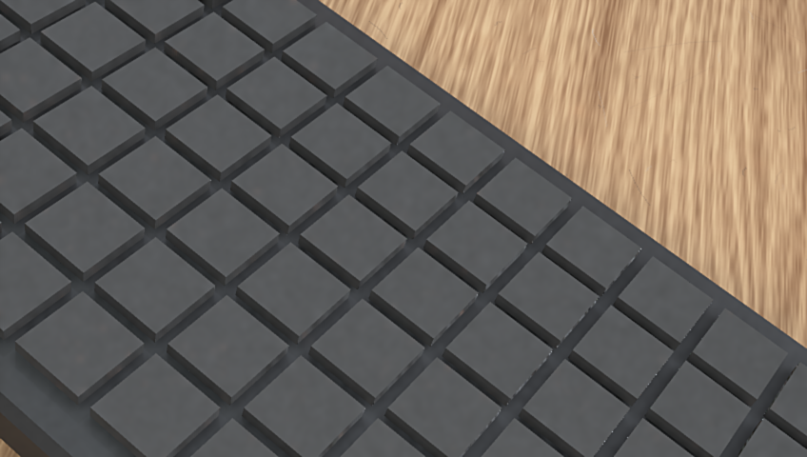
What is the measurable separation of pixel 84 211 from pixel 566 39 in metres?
0.152

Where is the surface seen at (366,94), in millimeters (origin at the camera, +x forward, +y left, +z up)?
(272, 8, 31)

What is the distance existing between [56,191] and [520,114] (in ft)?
0.401

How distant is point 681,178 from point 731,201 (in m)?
0.014

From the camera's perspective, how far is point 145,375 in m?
0.214

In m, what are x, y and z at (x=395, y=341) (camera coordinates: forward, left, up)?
(0.231, 0.002, -0.022)

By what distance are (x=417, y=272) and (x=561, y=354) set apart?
34 mm

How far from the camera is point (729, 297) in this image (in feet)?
0.863

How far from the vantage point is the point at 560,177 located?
0.899ft

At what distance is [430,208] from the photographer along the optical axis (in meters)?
0.255

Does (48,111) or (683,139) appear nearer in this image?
(48,111)

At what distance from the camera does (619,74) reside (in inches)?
12.76

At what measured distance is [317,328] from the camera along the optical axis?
0.232 m

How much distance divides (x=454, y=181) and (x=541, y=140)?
46mm

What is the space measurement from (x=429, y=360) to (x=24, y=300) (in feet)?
0.255

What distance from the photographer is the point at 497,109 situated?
0.304m

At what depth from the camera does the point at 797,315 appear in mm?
284

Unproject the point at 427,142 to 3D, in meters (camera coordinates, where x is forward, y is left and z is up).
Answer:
(0.267, -0.005, 0.019)

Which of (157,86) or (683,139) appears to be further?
(683,139)

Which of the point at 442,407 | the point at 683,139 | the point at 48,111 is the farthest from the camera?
the point at 683,139

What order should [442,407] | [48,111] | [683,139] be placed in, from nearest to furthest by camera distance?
[442,407], [48,111], [683,139]

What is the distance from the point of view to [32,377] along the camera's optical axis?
212 mm
